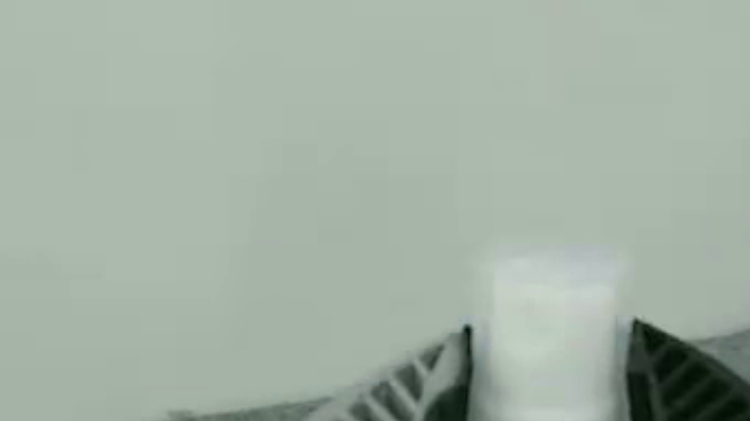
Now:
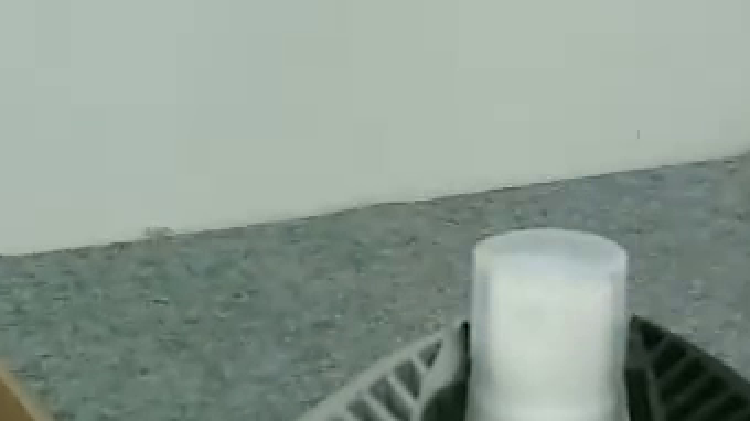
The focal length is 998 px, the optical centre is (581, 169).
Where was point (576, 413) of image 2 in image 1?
moved
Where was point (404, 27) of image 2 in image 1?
[423, 216]
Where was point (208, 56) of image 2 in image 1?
[240, 246]
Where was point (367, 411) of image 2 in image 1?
on the gripper
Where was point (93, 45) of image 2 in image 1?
[136, 238]
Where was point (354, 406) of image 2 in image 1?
on the gripper
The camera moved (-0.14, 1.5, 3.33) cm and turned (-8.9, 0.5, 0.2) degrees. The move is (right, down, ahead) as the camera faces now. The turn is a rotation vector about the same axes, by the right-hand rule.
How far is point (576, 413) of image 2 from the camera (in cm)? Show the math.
Match in image 1: it moved, so can't triangulate
Depth by eye ≈ 12.2 cm
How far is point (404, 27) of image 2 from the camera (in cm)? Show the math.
Match in image 1: (423, 216)
Lens distortion: small
Without the rotation = (423, 216) rotated by (8.9, -0.5, -0.2) degrees = (413, 61)
Parallax in y = 61 - 27 = 34 px
Pixels from centre = 61 - 169 = -108 px
Depth = (focal length × move down - pixels from centre × move ahead) / parallax = (998 × 1.5 - (-108) × 3.33) / 34 = (1497 - (-359.64)) / 34 = 1856.64 / 34 = 54.6 cm
